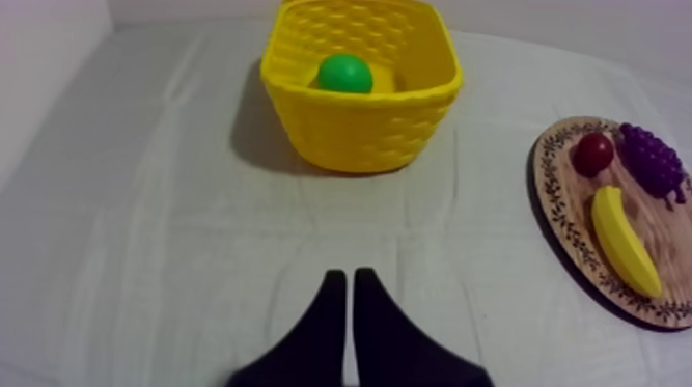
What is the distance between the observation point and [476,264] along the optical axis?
0.361 meters

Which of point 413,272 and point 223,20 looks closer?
point 413,272

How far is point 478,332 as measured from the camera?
1.036 feet

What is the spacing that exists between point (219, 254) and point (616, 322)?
39.4 cm

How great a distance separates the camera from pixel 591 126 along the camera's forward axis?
494 millimetres

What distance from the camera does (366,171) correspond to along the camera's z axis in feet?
1.365

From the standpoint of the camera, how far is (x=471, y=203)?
408mm

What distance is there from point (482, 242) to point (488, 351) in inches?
4.43

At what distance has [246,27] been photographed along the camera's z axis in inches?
24.23

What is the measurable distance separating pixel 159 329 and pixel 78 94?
0.424 meters

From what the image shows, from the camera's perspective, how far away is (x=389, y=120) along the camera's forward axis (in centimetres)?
34.8

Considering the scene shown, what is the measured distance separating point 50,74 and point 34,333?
0.404 m

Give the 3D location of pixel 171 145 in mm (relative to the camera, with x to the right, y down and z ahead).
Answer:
(-205, -57, 440)

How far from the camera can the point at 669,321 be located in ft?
0.997

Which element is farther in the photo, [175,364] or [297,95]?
[297,95]

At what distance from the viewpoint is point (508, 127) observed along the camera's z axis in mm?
495

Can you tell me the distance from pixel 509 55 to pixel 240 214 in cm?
51.3

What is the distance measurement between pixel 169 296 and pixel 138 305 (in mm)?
31

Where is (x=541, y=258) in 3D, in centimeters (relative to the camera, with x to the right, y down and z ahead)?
(19.6, 6.5, 36.6)

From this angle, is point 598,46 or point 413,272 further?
point 598,46

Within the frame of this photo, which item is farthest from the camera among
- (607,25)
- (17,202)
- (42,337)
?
(607,25)

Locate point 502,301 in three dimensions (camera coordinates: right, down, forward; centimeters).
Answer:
(14.2, 9.8, 33.6)

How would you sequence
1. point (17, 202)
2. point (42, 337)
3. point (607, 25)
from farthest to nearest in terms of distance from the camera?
point (607, 25), point (17, 202), point (42, 337)
